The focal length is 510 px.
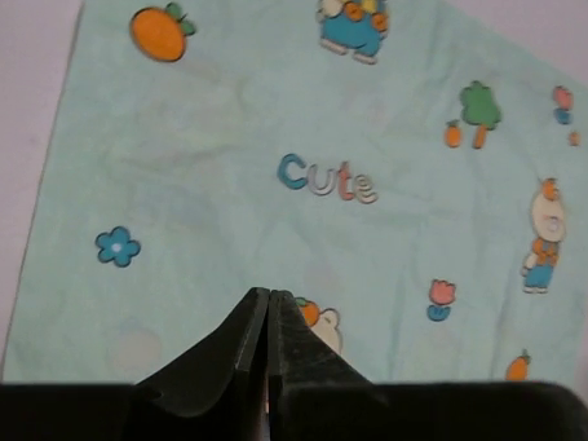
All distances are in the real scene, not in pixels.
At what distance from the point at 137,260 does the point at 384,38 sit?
0.852ft

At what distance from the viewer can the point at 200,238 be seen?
33.6 cm

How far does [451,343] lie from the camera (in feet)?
1.499

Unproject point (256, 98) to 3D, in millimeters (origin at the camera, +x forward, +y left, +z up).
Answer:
(355, 26, 84)

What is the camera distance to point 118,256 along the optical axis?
31.0 cm

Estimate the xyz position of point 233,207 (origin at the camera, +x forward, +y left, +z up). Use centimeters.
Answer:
(34.7, 4.2, 0.9)

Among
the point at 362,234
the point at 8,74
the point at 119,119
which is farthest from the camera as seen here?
the point at 362,234

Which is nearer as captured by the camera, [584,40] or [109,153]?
[109,153]

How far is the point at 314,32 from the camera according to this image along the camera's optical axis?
1.239ft

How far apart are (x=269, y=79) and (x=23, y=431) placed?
0.347m

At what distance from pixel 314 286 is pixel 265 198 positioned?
0.253ft

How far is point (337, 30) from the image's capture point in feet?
1.274

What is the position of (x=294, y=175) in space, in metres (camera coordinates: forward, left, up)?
(0.370, 0.000, 0.033)

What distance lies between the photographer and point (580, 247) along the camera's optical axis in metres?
0.556

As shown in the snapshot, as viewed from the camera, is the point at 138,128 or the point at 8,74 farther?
the point at 138,128

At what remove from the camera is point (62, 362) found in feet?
0.965

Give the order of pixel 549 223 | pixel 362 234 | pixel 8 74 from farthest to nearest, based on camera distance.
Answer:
pixel 549 223
pixel 362 234
pixel 8 74

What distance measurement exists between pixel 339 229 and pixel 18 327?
0.742 feet

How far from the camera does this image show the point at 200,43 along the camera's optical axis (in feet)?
1.095

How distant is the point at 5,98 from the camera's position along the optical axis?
0.278 m

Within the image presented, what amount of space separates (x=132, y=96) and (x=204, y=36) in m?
0.064

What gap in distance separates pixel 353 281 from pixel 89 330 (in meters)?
0.197

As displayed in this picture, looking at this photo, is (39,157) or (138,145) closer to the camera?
(39,157)
